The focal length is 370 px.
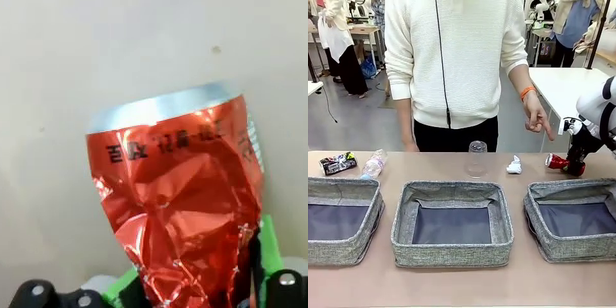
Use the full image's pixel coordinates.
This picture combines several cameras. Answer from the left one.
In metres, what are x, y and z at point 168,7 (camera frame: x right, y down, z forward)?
(0.005, -0.064, 0.154)

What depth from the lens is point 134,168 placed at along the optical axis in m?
0.10

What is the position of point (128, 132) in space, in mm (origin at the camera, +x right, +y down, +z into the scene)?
(-7, -6, 103)

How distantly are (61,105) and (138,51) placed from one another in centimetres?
4.2

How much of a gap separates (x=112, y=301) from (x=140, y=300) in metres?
0.01

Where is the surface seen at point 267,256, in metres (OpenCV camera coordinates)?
(0.036, 0.033, 0.113)

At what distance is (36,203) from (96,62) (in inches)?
2.73

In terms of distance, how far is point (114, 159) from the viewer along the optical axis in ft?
0.35

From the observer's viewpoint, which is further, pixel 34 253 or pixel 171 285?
pixel 34 253

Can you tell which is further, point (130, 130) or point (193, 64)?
point (193, 64)

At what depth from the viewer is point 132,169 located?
104 millimetres

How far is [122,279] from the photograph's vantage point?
12.2 centimetres

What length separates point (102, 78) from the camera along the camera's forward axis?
15.9 cm

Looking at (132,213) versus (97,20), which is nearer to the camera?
(132,213)

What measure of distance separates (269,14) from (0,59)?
126mm

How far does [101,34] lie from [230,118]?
8.4 centimetres

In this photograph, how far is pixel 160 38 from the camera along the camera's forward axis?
155 mm

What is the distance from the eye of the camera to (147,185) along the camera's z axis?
0.342 ft

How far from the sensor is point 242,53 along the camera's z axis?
0.15 metres

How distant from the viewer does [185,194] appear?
0.341 ft

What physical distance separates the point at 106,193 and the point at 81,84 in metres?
0.07
